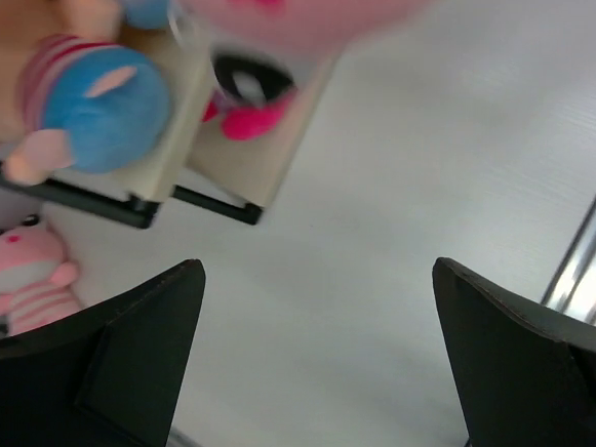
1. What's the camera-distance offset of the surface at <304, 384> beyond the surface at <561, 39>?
10.3 centimeters.
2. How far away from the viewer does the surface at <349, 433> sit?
49.6 centimeters.
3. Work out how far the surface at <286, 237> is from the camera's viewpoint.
52.0 centimeters.
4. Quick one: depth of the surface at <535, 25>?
42.0 centimeters.
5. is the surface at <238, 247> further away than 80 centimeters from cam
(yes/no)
No.
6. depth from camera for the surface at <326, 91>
50.0 centimeters.
